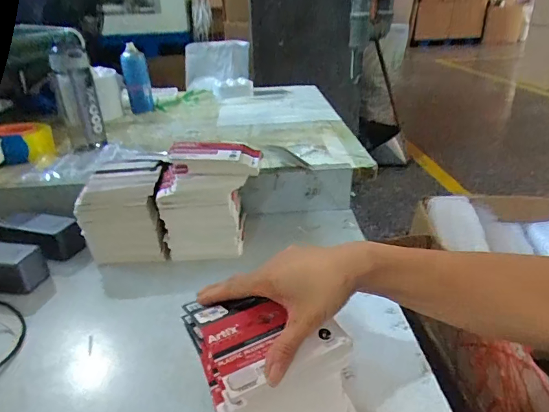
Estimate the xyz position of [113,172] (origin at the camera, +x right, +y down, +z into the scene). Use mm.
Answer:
(-239, -50, 613)

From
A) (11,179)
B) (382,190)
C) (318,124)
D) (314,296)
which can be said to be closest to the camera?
(314,296)

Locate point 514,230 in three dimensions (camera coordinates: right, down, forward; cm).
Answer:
(66.7, 6.9, 114.7)

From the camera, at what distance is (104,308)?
1.735 ft

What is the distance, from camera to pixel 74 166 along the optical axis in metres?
0.772

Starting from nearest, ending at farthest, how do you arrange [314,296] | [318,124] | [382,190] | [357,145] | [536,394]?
[314,296] → [536,394] → [357,145] → [318,124] → [382,190]

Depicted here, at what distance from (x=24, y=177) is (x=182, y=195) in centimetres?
34.9

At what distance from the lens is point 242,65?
244.8 centimetres

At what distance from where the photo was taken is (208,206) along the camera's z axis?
1.959ft

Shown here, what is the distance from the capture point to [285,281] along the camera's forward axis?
33.2 cm

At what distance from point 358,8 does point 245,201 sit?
73.42 inches

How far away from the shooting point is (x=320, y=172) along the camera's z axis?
0.719 metres

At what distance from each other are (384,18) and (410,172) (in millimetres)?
919

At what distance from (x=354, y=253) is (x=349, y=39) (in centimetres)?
230.3

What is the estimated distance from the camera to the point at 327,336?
0.340 metres

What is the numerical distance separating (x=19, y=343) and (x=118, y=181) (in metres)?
0.240

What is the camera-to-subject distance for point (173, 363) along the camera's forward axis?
1.475ft

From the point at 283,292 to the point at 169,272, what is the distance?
0.306 meters

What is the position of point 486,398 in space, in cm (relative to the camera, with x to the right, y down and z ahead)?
(33.1, 30.0, 64.4)

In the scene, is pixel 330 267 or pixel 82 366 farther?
pixel 82 366

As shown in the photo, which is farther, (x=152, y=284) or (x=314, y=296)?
(x=152, y=284)

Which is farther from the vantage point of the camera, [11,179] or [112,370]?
[11,179]

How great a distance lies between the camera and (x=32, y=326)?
507mm
